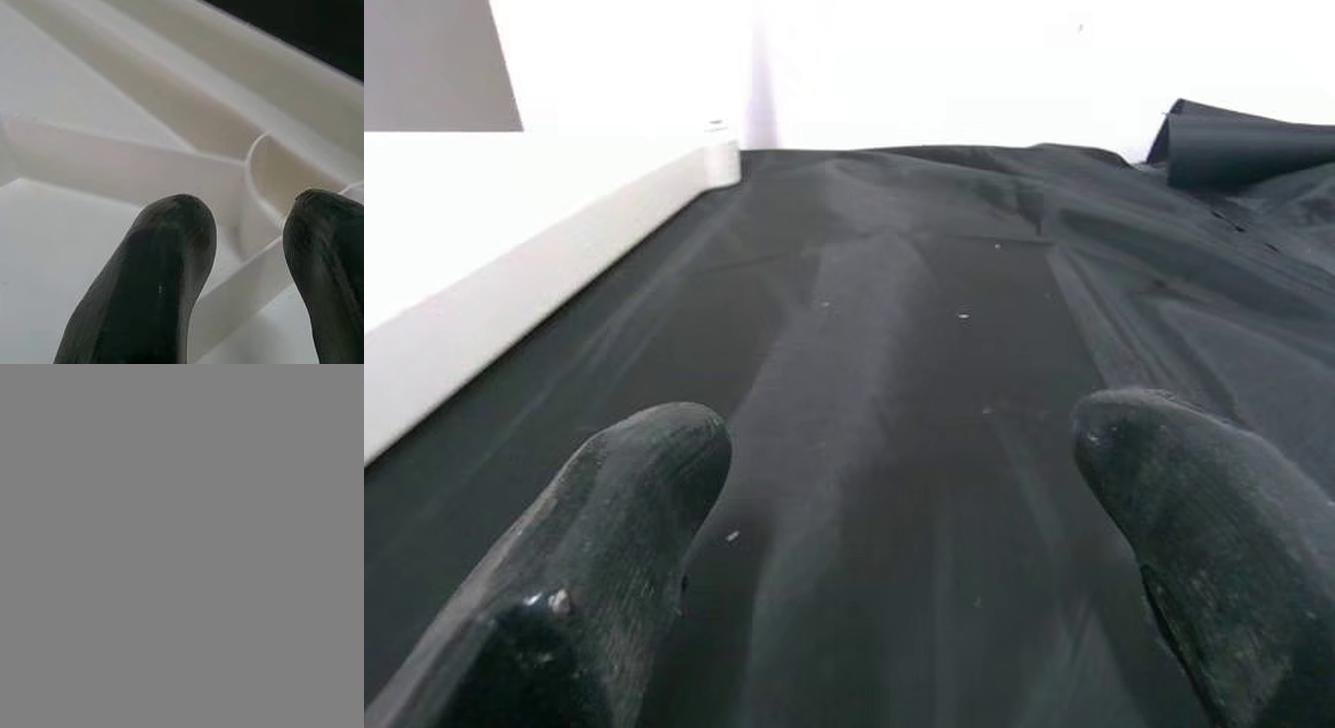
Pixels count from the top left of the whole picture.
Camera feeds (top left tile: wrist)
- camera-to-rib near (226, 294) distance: 117 millimeters
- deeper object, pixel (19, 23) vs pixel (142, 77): pixel (19, 23)
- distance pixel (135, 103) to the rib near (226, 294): 128 millimeters
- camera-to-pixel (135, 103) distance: 221 millimeters
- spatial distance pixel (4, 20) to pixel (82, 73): 70 millimeters
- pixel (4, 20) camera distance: 263 millimeters
